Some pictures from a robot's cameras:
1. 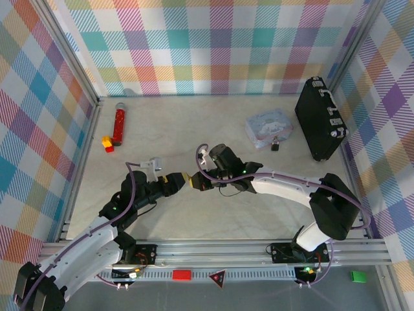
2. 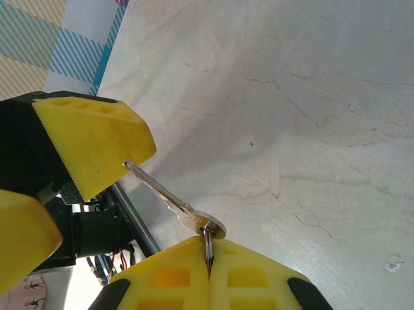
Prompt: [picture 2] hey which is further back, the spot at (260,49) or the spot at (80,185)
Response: the spot at (260,49)

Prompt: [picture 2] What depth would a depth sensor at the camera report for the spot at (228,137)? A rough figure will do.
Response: about 261 mm

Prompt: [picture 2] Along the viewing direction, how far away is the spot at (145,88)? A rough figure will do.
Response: about 380 mm

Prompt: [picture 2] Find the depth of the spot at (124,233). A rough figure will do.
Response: about 363 mm

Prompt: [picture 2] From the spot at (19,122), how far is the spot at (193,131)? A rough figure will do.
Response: about 187 mm

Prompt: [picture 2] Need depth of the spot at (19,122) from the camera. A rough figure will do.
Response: about 132 mm

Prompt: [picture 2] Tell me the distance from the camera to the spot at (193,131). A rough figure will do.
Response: about 299 mm

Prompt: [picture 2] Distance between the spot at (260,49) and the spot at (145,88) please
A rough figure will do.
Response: about 197 mm

